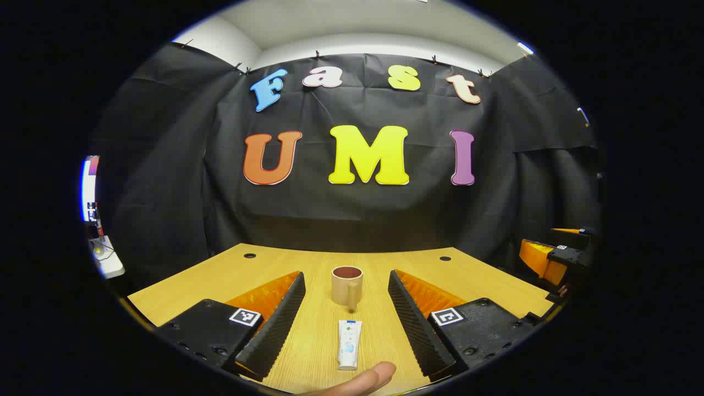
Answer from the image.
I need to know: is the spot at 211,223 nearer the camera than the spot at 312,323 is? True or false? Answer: false
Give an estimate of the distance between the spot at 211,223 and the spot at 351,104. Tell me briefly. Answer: That's roughly 0.940 m.
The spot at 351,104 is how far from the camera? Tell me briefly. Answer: Close to 0.690 m.
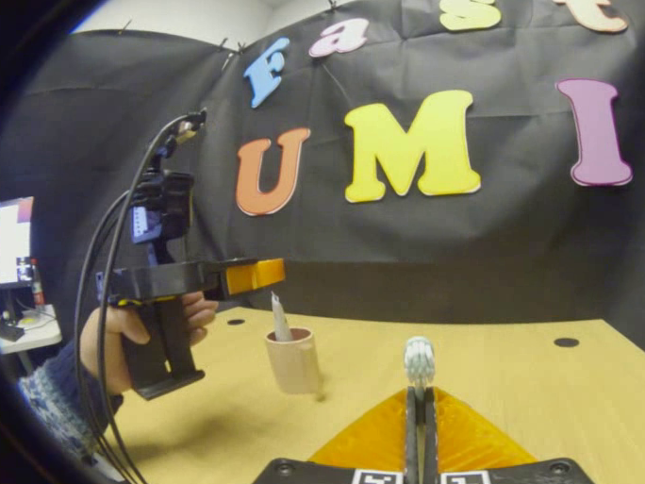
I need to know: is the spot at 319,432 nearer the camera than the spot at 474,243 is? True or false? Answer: true
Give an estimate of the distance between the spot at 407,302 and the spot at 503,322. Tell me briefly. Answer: That's roughly 0.245 m.
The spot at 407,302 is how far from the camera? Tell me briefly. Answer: Close to 0.721 m.
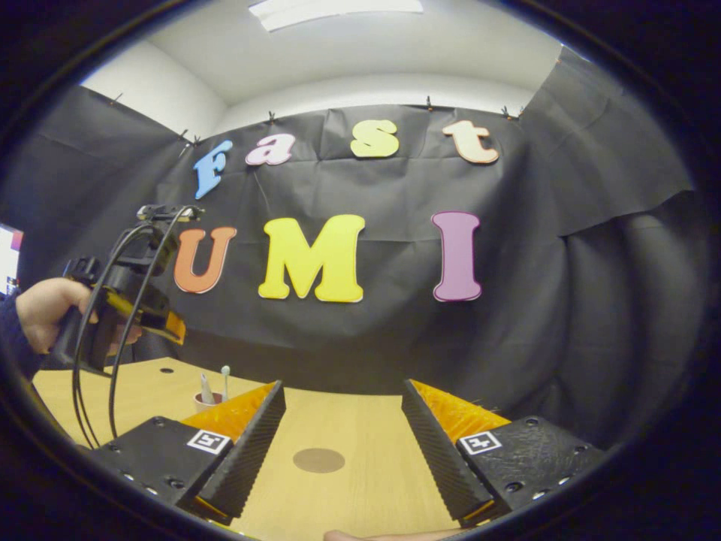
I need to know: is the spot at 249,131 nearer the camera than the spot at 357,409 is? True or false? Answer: false
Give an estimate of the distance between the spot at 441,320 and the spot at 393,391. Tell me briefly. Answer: That's roughly 0.300 m.
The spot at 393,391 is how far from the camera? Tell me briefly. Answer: Close to 0.674 m.
